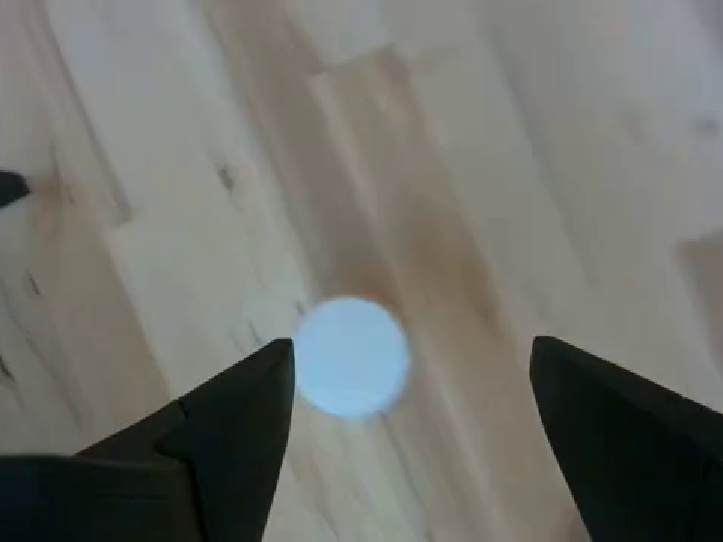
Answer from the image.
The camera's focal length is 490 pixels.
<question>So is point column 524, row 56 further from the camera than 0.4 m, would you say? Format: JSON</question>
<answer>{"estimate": false}</answer>
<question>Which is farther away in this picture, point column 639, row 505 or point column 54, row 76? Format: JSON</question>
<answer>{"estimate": "point column 54, row 76"}</answer>
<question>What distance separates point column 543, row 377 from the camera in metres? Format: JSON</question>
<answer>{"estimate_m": 0.100}</answer>
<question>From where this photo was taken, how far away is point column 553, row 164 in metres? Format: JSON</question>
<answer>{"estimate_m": 0.235}</answer>
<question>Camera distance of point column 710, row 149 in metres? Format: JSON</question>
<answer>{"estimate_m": 0.229}</answer>
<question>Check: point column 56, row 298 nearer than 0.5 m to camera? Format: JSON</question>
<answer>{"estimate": true}</answer>
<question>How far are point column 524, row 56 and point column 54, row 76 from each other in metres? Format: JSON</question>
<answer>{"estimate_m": 0.236}</answer>
